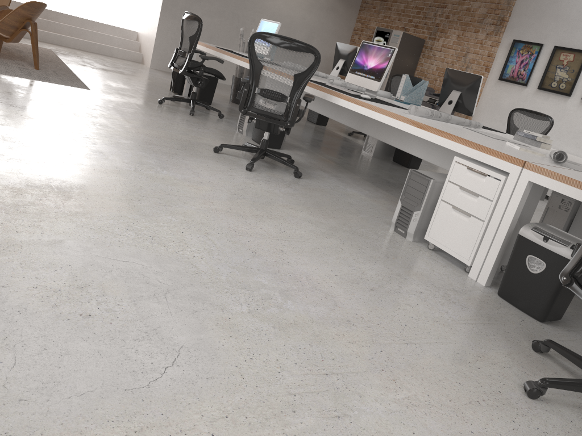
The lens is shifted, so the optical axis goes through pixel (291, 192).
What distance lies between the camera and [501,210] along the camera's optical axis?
9.62 ft

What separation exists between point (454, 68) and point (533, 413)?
25.7 feet

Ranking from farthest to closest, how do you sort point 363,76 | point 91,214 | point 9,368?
point 363,76 > point 91,214 > point 9,368

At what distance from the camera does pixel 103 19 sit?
10.8 metres

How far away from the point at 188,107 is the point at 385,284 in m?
4.29

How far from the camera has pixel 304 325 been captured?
2006mm

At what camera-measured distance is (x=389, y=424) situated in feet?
5.17

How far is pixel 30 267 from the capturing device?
6.13 ft

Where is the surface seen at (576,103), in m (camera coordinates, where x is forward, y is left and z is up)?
(7.15, -4.05, 1.27)

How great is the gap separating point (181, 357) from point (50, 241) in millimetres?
876

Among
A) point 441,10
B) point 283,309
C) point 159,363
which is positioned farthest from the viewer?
point 441,10

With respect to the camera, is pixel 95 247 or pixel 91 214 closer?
pixel 95 247

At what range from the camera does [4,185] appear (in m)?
2.51

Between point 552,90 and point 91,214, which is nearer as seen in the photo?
point 91,214

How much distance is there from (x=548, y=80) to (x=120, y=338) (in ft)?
25.0

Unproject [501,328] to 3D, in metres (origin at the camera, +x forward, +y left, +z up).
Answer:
(2.49, -1.04, -0.67)

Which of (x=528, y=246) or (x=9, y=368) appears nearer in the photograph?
(x=9, y=368)

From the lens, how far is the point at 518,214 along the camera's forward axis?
2.88m

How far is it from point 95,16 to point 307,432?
1154cm

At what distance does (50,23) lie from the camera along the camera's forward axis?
28.8 feet

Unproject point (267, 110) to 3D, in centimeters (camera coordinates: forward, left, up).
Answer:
(405, 19, 66)

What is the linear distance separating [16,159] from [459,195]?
2.67 meters

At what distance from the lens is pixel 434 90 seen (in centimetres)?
911
